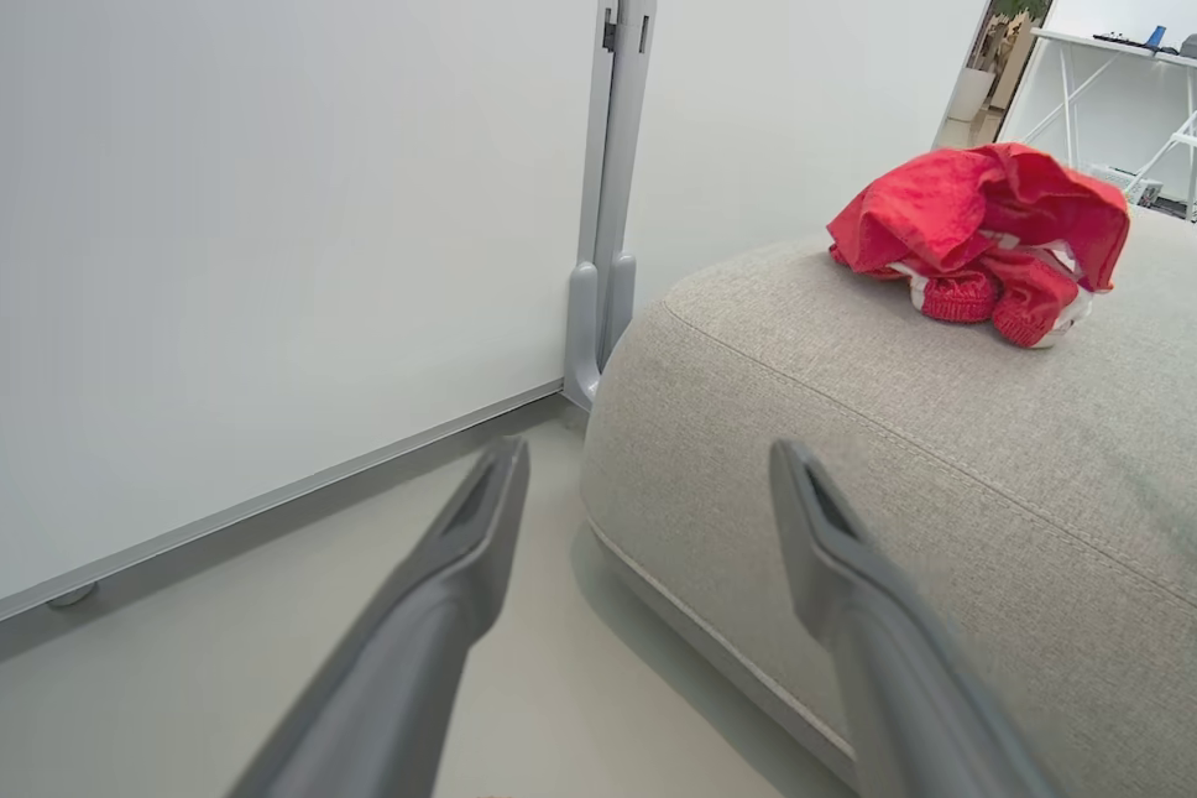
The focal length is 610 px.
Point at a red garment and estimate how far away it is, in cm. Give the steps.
Position in the image: (984, 241)
Opposite edges: (860, 194), (1112, 274)
Apparent size = sqrt((1112 - 860)^2 + (274 - 194)^2) = 264 px
Real size ≈ 16.4 cm
Depth = focal length * real size / apparent size = 610 * 16.4 / 264 = 37.9 cm
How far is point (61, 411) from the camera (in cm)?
41.8
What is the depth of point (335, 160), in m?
0.47
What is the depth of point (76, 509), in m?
0.46
